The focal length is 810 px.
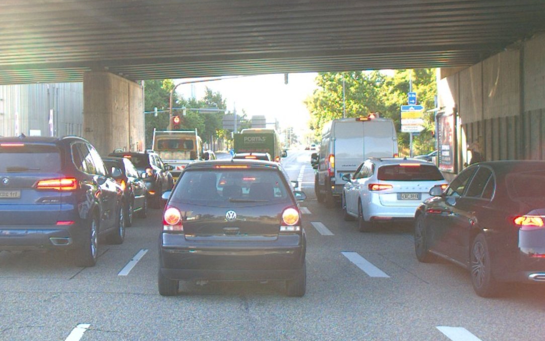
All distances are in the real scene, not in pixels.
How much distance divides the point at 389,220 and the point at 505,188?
280 inches

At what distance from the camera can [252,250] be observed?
333 inches

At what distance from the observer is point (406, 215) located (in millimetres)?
16034

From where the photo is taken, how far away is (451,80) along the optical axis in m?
37.3

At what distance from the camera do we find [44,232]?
10146 mm

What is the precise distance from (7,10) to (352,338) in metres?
15.9

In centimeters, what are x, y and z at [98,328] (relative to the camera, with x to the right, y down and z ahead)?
(-155, 134, 718)

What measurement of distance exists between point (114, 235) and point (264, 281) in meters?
5.83

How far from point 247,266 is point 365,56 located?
26.2m

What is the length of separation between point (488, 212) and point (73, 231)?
506cm

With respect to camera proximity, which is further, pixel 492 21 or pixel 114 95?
pixel 114 95

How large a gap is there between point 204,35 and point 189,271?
59.4 ft

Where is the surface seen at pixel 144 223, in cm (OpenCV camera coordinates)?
(-291, 115, 1840)

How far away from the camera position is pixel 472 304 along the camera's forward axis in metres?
8.83

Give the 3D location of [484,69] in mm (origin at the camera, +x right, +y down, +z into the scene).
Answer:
(7929, -3599, 31150)

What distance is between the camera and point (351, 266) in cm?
1147

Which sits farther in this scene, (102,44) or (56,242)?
(102,44)

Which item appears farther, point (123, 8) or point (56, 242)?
point (123, 8)

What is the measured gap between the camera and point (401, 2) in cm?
2094

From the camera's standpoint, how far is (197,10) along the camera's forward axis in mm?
21412

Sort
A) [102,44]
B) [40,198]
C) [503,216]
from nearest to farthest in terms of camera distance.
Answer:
[503,216], [40,198], [102,44]

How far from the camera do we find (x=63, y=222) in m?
10.3

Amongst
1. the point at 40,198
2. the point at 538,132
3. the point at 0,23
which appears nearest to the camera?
the point at 40,198
